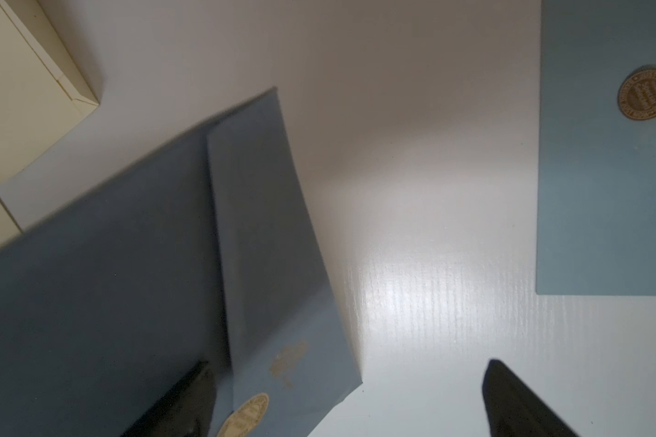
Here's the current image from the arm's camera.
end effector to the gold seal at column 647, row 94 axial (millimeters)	125
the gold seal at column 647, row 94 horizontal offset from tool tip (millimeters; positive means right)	173
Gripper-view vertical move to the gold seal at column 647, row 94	up
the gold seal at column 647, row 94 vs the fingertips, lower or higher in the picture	higher
